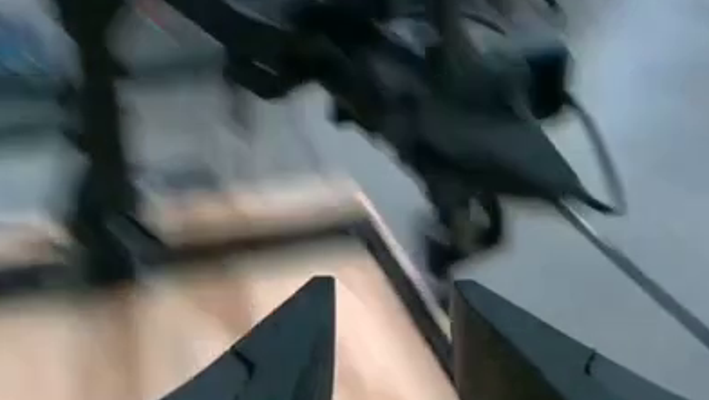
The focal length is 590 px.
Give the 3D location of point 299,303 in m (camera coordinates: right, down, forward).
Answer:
(-0.009, 0.016, 0.093)

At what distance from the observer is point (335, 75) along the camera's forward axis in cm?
36.9

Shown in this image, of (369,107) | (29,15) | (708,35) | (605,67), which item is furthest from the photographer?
(708,35)

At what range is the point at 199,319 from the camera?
2.355 feet

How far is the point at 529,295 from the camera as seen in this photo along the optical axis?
84.42 inches

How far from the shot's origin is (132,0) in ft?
1.780

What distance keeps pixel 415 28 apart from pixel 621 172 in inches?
117.21

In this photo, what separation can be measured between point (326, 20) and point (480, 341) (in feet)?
0.991

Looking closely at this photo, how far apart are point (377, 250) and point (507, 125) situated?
577mm

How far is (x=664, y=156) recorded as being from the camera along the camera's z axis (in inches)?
124.99

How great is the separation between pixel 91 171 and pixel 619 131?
3.274 metres

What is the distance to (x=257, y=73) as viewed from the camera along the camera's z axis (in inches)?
15.83

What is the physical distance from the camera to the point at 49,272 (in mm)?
732

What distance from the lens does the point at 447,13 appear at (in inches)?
11.69

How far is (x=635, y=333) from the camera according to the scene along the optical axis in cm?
203.6

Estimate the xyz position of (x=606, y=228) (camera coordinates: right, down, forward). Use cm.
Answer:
(108.5, 12.5, 255.8)

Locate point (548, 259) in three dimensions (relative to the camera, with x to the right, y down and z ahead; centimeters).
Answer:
(76.7, 23.6, 234.4)

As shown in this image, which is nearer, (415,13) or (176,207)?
(415,13)

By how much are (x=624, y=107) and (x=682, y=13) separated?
8.160ft

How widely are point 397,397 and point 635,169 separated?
9.150 feet

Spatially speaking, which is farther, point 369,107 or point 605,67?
point 605,67

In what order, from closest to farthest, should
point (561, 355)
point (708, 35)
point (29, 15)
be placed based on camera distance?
1. point (561, 355)
2. point (29, 15)
3. point (708, 35)

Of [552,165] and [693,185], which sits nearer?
[552,165]
